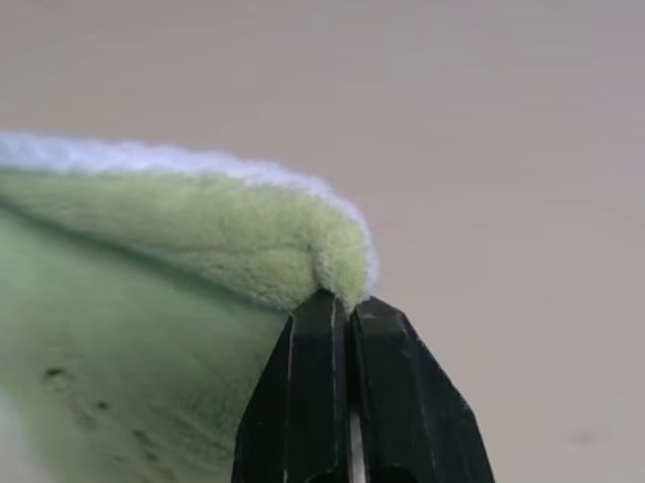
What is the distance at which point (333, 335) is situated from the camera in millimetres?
110

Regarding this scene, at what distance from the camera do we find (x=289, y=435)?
0.089 metres

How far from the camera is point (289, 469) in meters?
0.084

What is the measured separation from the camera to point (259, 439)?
0.089 meters

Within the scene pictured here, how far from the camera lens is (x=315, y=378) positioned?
10.0 cm

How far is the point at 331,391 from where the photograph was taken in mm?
98

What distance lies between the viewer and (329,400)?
0.314ft
